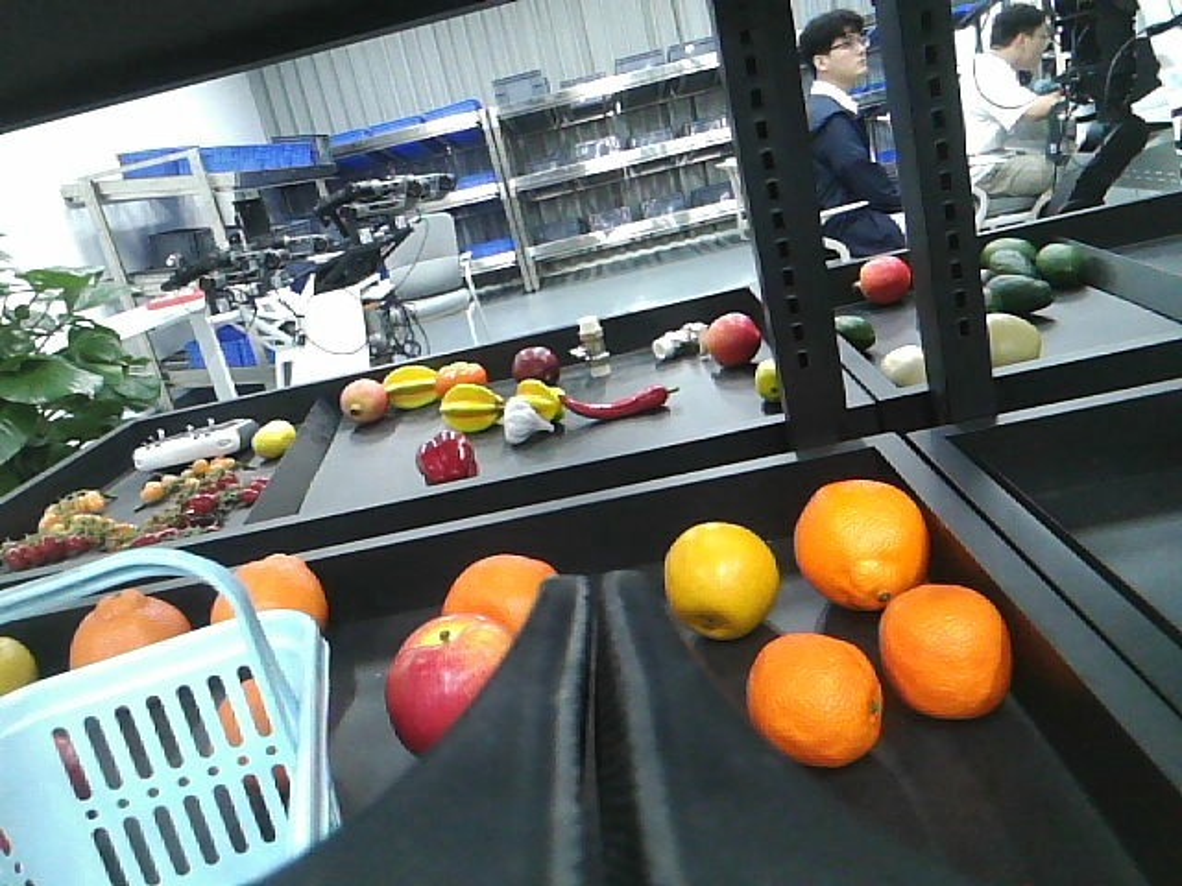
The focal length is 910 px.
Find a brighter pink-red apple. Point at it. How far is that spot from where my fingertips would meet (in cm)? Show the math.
Where the fingertips would meet: at (589, 645), depth ≈ 12.0 cm
Brighter pink-red apple: at (446, 663), depth ≈ 56.3 cm
Forward = object depth - fingertip depth = 56.3 - 12.0 = 44.3 cm
Right of the fingertips ≈ -8.7 cm
Down from the fingertips ≈ 12.1 cm
Distance = sqrt(forward^2 + right^2 + down^2) = sqrt(44.3^2 + (-8.7)^2 + 12.1^2) = 46.7 cm
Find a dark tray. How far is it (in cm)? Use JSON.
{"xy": [1077, 478], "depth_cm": 75.5}
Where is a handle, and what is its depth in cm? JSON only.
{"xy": [120, 567], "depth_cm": 34.9}
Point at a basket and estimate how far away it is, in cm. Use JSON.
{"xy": [133, 792], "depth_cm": 50.0}
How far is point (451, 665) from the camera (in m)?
0.562
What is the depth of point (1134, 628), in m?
0.461
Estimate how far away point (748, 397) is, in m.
1.184
